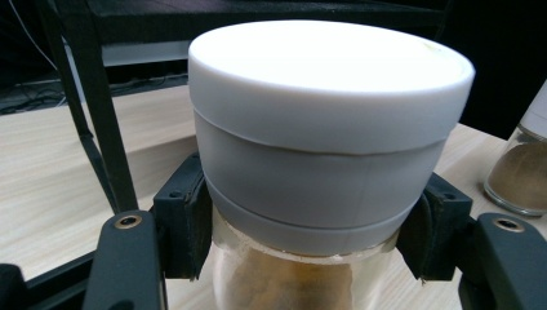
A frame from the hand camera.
How far from the camera would you say the point at (172, 147) is (m)?
Answer: Approx. 0.329 metres.
What's the range from the camera to the brass-ringed screw @ (128, 221) (m)?
Answer: Approx. 0.067 metres.
nearer the camera? the point at (36, 105) or the point at (146, 184)
Answer: The point at (146, 184).
